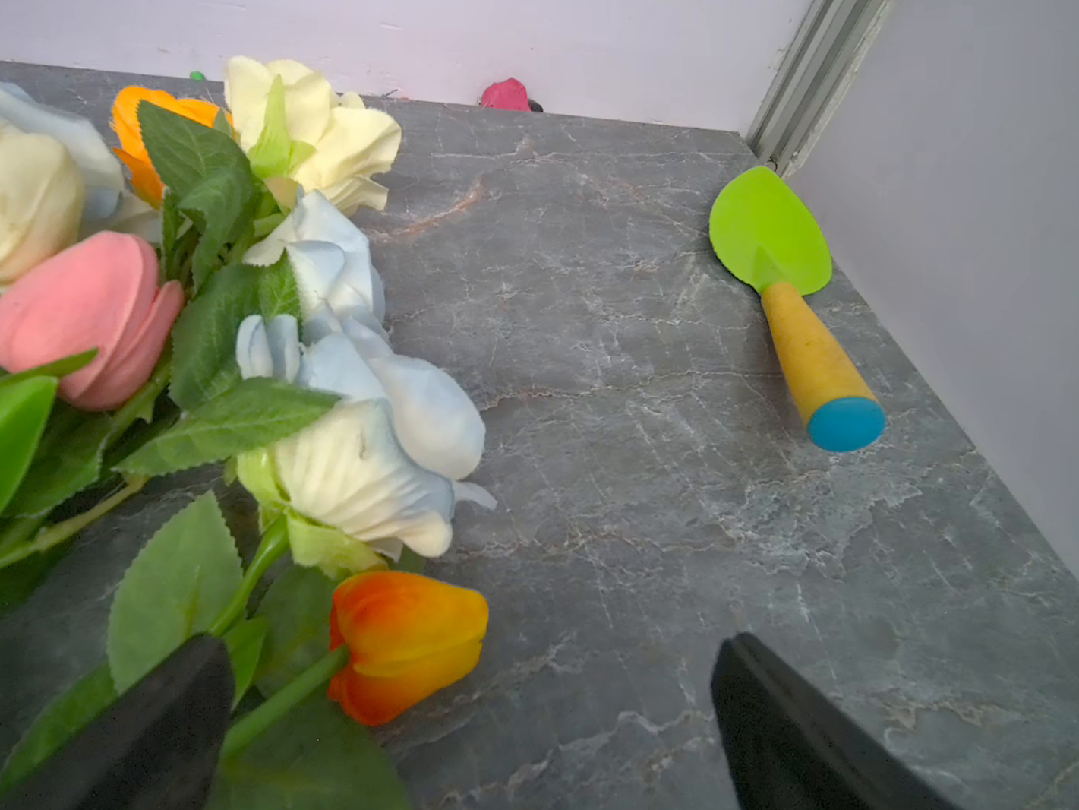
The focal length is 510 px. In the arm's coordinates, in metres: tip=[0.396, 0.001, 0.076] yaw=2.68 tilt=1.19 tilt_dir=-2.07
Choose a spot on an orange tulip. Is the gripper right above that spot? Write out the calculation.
Orange tulip: at (411, 624)
Where the gripper would land: (444, 732)
Error right in the picture ≈ -0.011 m
Error up in the picture ≈ 0.016 m
Picture right, in the arm's axes = (cos(yaw), sin(yaw)) = (cos(2.68), sin(2.68)) = (-0.895, 0.445)
Picture up, in the arm's axes = (-sin(yaw), cos(yaw)) = (-0.445, -0.895)
Move = error right · picture right + error up · picture up = -0.011 · (-0.895, 0.445) + 0.016 · (-0.445, -0.895) = (0.003, -0.019) m
New position = tip + move = (0.396, 0.001) + (0.003, -0.019) = (0.399, -0.018) m
Distance to move = √(0.003² + (-0.019)²) = 0.019 m
Lined up (within 0.02 m)? 0.019 < 0.02, so yes
